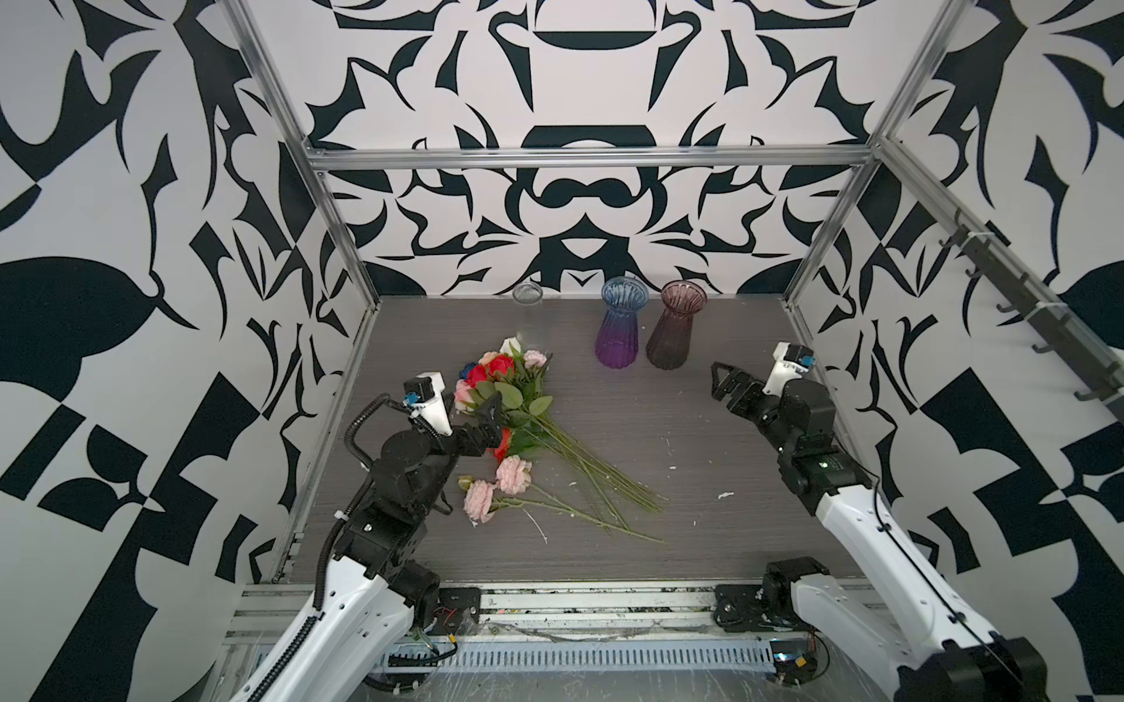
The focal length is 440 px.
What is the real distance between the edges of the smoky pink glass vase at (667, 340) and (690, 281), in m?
0.142
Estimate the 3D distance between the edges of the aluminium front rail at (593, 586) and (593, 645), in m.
0.087
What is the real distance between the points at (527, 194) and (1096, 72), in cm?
90.8
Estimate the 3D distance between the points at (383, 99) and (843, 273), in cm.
109.3
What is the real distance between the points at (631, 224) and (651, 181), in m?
0.127
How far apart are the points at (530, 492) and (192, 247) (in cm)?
69.1
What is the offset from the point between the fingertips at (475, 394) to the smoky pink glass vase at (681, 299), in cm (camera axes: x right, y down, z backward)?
41.1, -18.4, -26.2
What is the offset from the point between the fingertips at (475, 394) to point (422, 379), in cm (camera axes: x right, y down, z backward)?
-5.1, -3.4, 11.4
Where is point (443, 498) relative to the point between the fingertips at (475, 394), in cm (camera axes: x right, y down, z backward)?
-3.4, 14.9, 6.6
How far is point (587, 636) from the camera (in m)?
0.734
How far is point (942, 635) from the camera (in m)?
0.412
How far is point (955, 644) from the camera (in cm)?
40.7
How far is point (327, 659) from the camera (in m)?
0.479
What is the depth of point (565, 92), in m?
0.872
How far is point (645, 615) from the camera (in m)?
0.760
